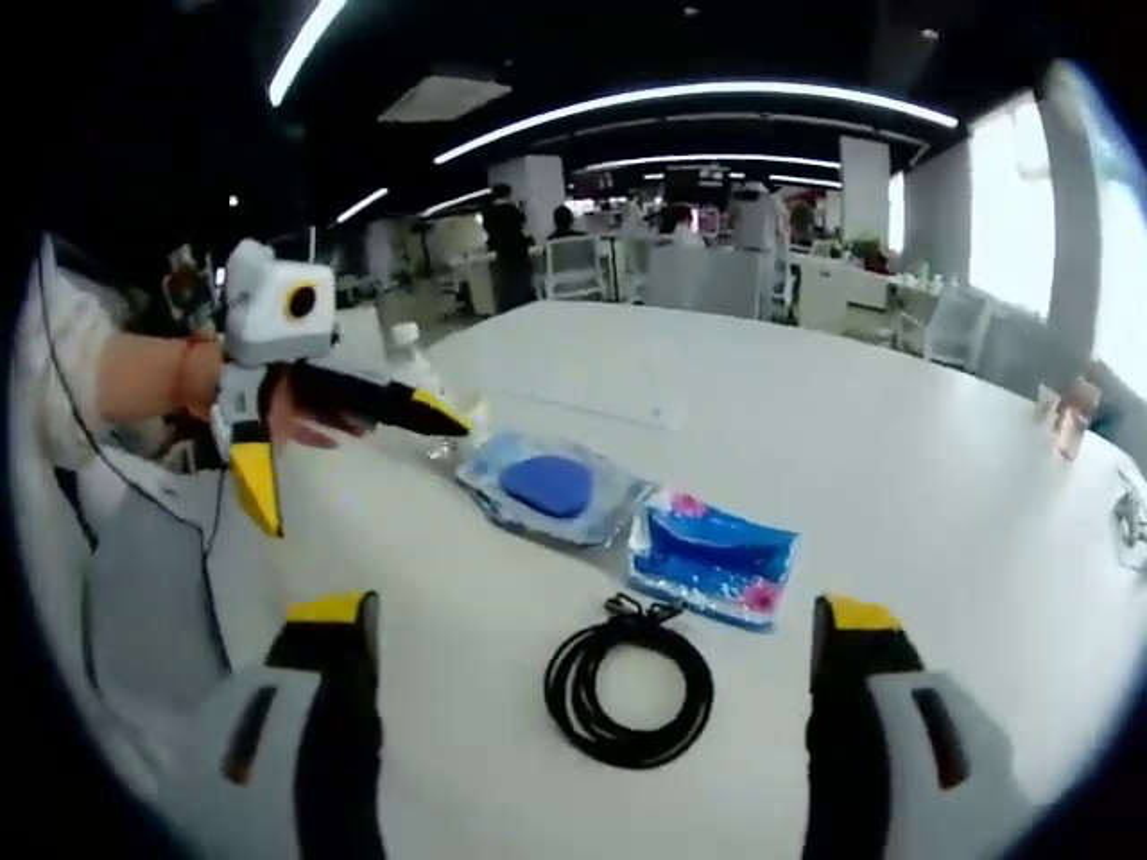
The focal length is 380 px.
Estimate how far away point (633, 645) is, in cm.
24.3
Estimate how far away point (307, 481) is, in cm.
44.7
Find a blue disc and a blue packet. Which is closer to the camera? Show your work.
Blue disc: pixel (556, 484), depth ≈ 38.5 cm
Blue packet: pixel (703, 556), depth ≈ 28.8 cm
Comparison: 28.8 < 38.5
Closer: blue packet
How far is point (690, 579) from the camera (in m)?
0.280
